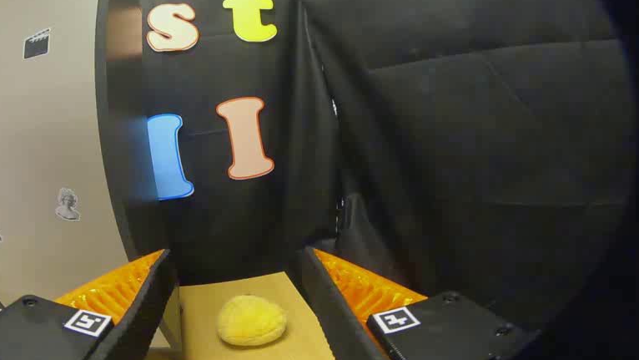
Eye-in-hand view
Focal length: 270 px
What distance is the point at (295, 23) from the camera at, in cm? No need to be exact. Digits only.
91
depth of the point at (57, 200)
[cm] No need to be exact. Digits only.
22
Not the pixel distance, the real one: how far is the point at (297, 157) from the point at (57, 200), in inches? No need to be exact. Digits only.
32
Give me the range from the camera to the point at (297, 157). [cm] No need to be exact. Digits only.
99
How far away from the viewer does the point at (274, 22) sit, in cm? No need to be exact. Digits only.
91
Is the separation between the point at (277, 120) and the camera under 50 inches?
yes
